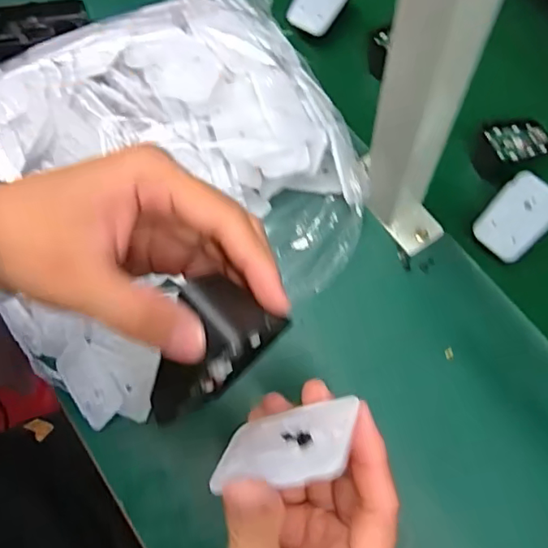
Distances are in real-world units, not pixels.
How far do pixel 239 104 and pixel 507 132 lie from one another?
0.783 ft

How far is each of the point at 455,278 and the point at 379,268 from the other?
63 millimetres

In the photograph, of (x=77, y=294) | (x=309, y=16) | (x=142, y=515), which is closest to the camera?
(x=77, y=294)

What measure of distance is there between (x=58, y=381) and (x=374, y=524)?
31.0 cm

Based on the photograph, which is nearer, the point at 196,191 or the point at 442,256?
the point at 196,191

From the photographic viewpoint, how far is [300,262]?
1.548 ft

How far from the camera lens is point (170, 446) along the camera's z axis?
422 mm

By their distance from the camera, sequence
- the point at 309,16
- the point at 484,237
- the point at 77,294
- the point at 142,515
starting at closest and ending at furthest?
the point at 77,294 → the point at 142,515 → the point at 484,237 → the point at 309,16

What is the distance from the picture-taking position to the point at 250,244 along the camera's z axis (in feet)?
0.746

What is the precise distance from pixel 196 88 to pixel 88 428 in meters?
0.288

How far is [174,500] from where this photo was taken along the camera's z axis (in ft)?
1.334

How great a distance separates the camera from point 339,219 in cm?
48.1

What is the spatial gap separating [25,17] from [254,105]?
11.95 inches

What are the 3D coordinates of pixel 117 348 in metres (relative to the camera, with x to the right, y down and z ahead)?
(-0.124, 0.060, 0.436)

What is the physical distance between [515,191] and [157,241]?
0.322 metres

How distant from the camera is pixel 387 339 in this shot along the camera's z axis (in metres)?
0.449

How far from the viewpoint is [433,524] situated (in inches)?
17.13

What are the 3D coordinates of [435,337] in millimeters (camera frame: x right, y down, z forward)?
(133, 52, 441)

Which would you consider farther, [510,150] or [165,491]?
[510,150]

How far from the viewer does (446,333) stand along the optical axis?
0.440 meters

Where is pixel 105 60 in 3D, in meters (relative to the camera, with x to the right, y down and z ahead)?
(-0.144, -0.182, 0.478)

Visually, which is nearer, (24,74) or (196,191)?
(196,191)

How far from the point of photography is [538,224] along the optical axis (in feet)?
1.460
